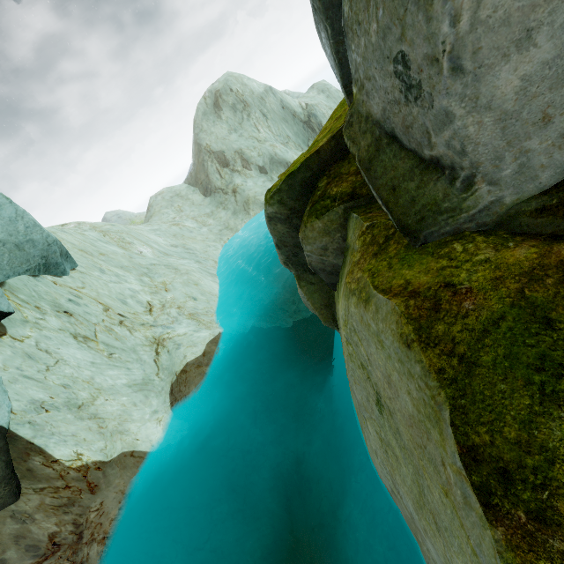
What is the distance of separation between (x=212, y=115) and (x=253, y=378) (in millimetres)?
33592

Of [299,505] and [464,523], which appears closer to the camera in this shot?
[464,523]

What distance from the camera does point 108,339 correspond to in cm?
1487

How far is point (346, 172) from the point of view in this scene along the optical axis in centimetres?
646

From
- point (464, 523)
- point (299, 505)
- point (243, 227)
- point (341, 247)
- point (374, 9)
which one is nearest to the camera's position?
point (464, 523)

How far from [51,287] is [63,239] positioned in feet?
14.6

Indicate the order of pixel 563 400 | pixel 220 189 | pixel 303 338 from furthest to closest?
pixel 220 189 → pixel 303 338 → pixel 563 400

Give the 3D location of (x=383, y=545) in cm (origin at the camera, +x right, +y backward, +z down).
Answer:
(286, -793, 739)

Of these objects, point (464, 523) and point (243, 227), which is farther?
point (243, 227)

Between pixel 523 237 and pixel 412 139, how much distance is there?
150 centimetres

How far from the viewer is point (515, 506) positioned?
6.70 feet

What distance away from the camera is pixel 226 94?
35188 mm

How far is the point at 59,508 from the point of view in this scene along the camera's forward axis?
35.3 feet

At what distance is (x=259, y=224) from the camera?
101ft

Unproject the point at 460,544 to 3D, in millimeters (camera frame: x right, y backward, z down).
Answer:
(1714, -2709, 2519)

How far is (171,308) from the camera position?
1798 centimetres

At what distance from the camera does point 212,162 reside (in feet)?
112

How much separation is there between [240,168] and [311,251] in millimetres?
30032

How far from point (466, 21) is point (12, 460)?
17059mm

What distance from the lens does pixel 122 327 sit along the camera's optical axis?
1545 cm

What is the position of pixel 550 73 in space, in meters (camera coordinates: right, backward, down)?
(2.09, -2.19, -1.62)

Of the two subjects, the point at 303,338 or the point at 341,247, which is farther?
the point at 303,338

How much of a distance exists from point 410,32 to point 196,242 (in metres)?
28.0
